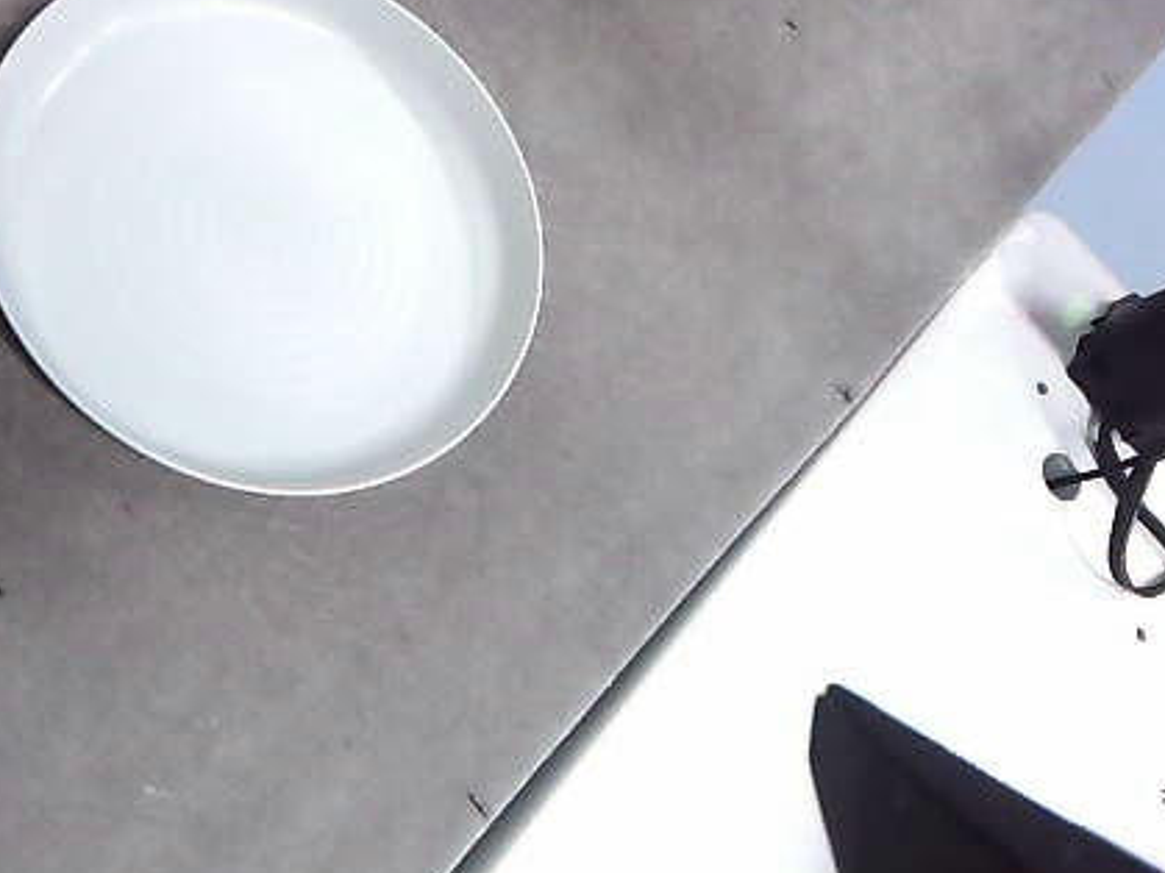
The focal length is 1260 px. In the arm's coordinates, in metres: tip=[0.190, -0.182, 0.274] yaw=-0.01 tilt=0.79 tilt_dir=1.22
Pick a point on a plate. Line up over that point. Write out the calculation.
Plate: at (259, 215)
Spot straight below the gripper: (113, 854)
Error right in the picture ≈ 0.031 m
Error up in the picture ≈ 0.198 m
Picture right, in the arm's axes = (cos(yaw), sin(yaw)) = (cos(-0.01), sin(-0.01)) = (1.000, -0.010)
Picture up, in the arm's axes = (-sin(yaw), cos(yaw)) = (0.010, 1.000)
Move = error right × picture right + error up × picture up = 0.031 × (1.000, -0.010) + 0.198 × (0.010, 1.000) = (0.033, 0.198) m
Goal = tip + move = (0.190, -0.182) + (0.033, 0.198) = (0.223, 0.016) m
Distance to move = √(0.033² + 0.198²) = 0.201 m
Lined up already (within 0.02 m)? 0.201 ≥ 0.02, so no
